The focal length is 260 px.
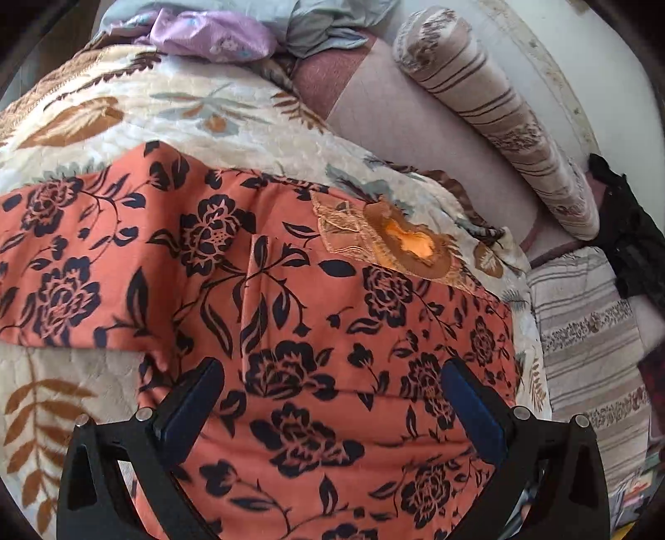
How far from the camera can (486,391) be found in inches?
2.97

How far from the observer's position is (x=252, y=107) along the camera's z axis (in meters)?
0.296

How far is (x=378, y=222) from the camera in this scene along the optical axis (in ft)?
0.963

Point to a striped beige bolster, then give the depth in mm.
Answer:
(498, 121), 316 mm

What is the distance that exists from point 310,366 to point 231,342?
0.060 m

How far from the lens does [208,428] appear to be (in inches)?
4.61

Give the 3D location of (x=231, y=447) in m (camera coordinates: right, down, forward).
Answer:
(-0.059, 0.096, 0.120)

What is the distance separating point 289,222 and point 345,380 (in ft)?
0.483

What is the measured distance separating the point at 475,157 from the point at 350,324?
0.475 m

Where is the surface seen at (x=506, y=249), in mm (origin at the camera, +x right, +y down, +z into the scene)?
(433, -87, 520)

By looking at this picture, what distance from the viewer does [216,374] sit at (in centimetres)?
9.7

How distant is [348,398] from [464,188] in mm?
496

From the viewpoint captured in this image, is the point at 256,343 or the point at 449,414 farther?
the point at 449,414

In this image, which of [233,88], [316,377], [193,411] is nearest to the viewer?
[193,411]

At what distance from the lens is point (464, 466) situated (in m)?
0.203

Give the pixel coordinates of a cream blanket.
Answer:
(124, 121)

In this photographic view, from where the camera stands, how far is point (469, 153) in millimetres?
427

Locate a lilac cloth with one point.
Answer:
(207, 37)

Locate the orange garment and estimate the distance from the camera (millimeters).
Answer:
(270, 290), 190 millimeters

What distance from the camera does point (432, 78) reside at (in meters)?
0.305

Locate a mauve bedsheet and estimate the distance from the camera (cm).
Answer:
[415,137], 41.5 cm

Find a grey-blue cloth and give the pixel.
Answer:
(328, 29)

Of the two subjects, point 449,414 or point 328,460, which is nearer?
point 328,460
